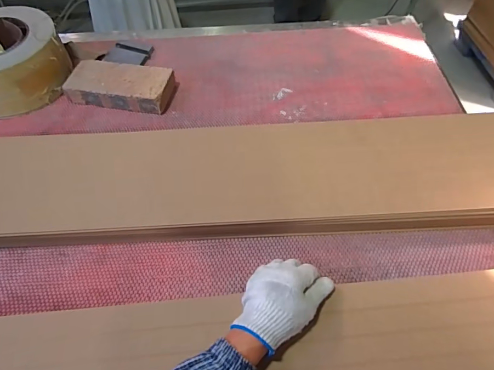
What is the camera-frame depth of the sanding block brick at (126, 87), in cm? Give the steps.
Opposite edges: (67, 78), (174, 93)
Real size across the line of sight: about 24.3 cm
Size in pixels = sqrt((174 - 67)^2 + (93 - 78)^2) = 108 px
Focal length: about 340 px
Distance from the camera = focal length * real size / size in pixels = 340 * 24.3 / 108 = 76.5 cm
